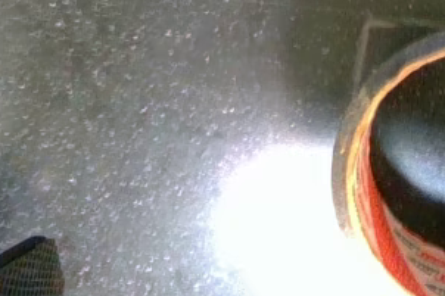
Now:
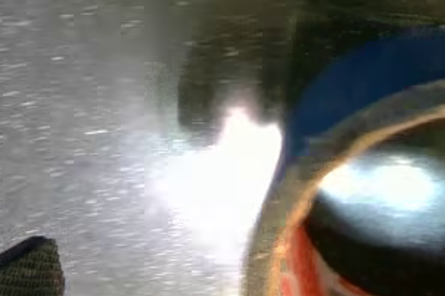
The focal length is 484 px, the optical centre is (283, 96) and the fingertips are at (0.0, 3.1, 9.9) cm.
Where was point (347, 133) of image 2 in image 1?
[394, 64]
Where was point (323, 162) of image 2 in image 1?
[381, 84]
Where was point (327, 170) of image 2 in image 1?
[384, 90]
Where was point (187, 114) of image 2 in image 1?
[292, 96]
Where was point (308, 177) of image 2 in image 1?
[371, 96]
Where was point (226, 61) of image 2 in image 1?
[321, 57]
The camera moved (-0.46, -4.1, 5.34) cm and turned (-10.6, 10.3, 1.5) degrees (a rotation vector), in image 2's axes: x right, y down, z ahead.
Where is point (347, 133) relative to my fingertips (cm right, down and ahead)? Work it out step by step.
In image 1: (394, 64)
Lens distortion: small
With the camera's turn undone = (394, 64) rotated by (10.6, -10.3, -1.5) degrees = (305, -28)
Parallax in y = -28 − 133 = -161 px
Pixels from centre = -28 − 96 = -124 px
Depth = (focal length × move down − pixels from centre × move ahead) ÷ parallax = (484 × (-4.1) − (-124) × 5.34) ÷ (-161) = (-1984.4 − (-662.16)) ÷ (-161) = -1322.24 ÷ (-161) = 8.2 cm
Right of the camera = (x − centre x) × depth ÷ focal length = (347 − 283) × 8.2 ÷ 484 = 1.1 cm
Down from the camera = (y − centre y) × depth ÷ focal length = (133 − 96) × 8.2 ÷ 484 = 0.6 cm
From the fingertips = (right, down, depth) − fingertips = (1.1, 0.6, 8.2) − (0.0, 3.1, 9.9) = (1.1, -2.5, -1.7) cm
Would the fingertips close on that exact spot? no
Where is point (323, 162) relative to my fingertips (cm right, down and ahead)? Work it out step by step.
In image 1: (381, 84)
Lens distortion: small
With the camera's turn undone = (381, 84) rotated by (10.6, -10.3, -1.5) degrees = (292, -8)
Parallax in y = -8 − 162 = -170 px
Pixels from centre = -8 − 96 = -104 px
Depth = (focal length × move down − pixels from centre × move ahead) ÷ parallax = (484 × (-4.1) − (-104) × 5.34) ÷ (-170) = (-1984.4 − (-555.36)) ÷ (-170) = -1429.04 ÷ (-170) = 8.4 cm
Right of the camera = (x − centre x) × depth ÷ focal length = (323 − 283) × 8.4 ÷ 484 = 0.7 cm
Down from the camera = (y − centre y) × depth ÷ focal length = (162 − 96) × 8.4 ÷ 484 = 1.1 cm
From the fingertips = (right, down, depth) − fingertips = (0.7, 1.1, 8.4) − (0.0, 3.1, 9.9) = (0.7, -2.0, -1.5) cm
Would the fingertips close on that exact spot? no
